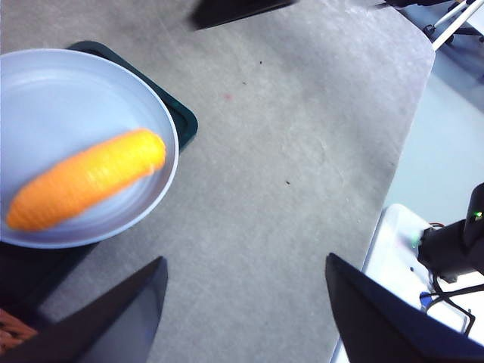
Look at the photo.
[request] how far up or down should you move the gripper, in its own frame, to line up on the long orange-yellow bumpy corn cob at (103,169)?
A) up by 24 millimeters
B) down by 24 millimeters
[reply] B)
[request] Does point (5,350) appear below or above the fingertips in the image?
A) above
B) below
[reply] B)
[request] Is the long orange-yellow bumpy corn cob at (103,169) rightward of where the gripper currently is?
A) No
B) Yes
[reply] A)
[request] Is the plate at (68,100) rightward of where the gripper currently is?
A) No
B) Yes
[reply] A)
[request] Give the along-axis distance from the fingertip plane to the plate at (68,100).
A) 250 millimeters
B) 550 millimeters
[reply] A)
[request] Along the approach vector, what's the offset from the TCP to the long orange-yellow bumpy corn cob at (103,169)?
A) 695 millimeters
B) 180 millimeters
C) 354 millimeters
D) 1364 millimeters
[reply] B)
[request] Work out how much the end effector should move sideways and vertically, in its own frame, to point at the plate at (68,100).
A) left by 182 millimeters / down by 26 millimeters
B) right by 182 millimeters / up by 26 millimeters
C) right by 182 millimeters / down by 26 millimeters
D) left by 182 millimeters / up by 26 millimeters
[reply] D)
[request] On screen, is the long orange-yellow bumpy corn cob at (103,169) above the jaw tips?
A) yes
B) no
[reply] A)
